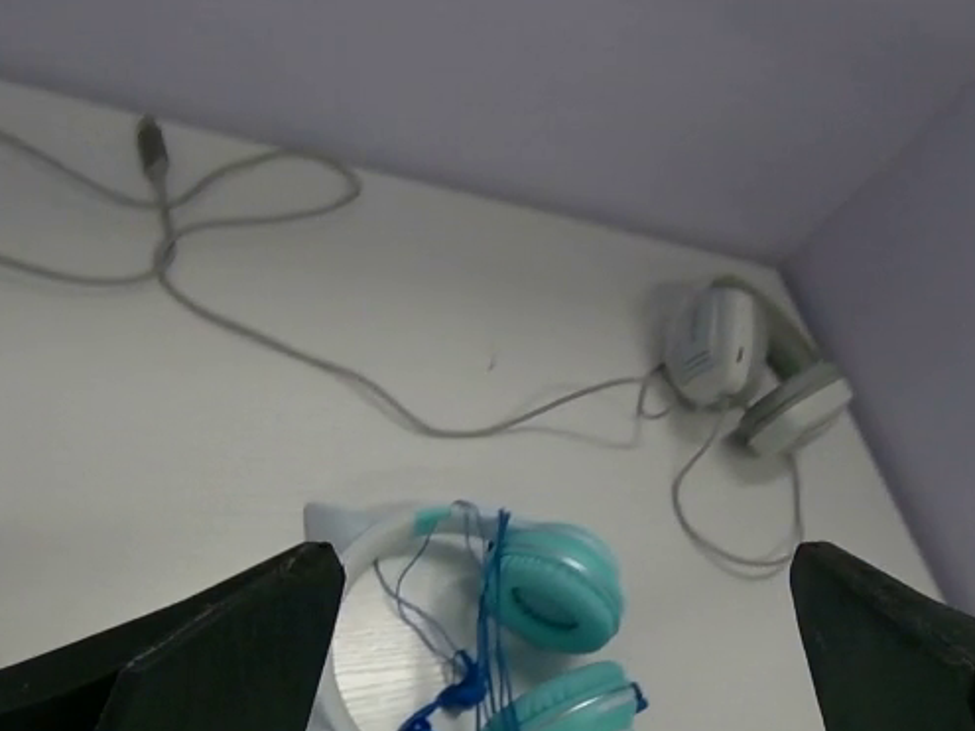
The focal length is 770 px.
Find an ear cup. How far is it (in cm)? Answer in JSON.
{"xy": [558, 594], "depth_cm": 43.6}
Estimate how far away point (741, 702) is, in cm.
55.6
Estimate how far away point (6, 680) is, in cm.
8.2
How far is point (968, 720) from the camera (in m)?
0.082
